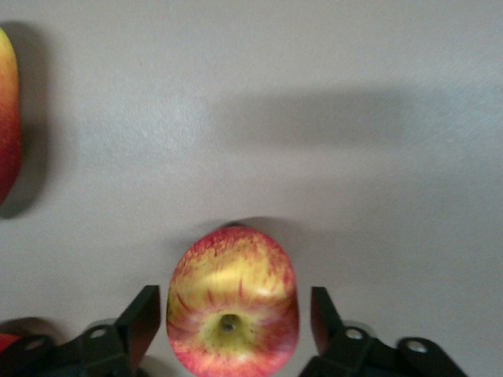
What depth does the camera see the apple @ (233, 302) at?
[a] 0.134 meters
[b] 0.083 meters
[a] 0.134 meters
